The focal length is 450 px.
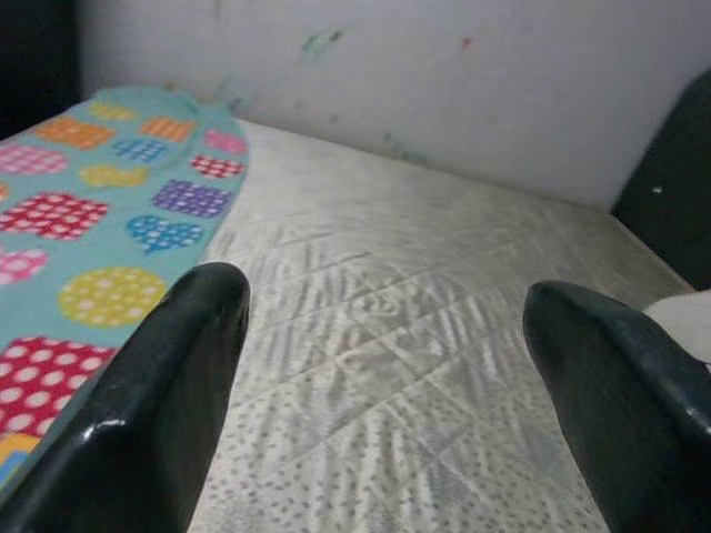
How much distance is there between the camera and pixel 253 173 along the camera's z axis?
1.067 metres

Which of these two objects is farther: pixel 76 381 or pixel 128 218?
pixel 128 218

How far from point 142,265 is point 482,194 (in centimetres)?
100.5

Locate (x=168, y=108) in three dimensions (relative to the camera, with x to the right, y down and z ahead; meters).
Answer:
(-0.529, -0.434, 1.228)

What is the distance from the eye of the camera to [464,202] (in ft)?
4.191

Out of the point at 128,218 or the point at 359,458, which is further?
the point at 128,218

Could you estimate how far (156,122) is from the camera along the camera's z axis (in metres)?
1.131

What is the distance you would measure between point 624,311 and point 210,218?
0.846 m

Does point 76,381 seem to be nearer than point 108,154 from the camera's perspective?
Yes

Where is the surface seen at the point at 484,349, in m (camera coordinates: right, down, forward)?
(0.201, 0.135, 0.735)

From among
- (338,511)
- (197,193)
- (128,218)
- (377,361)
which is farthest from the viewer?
(197,193)

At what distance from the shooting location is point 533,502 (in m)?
0.518

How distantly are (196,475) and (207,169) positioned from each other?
1.024 m

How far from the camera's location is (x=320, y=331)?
0.668m

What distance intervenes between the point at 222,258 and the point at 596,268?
0.911 meters

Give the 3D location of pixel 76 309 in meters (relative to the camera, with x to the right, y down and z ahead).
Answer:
(-0.370, 0.056, 0.581)

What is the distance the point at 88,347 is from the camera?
0.537 m

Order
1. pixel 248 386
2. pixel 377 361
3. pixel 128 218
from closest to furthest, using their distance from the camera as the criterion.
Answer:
pixel 248 386 → pixel 377 361 → pixel 128 218

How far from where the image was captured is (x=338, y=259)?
84.8 cm

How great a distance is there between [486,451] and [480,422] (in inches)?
1.75

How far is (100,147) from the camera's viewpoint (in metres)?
0.960

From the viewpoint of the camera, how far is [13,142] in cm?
87.9

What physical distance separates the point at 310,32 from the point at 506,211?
30.06 inches
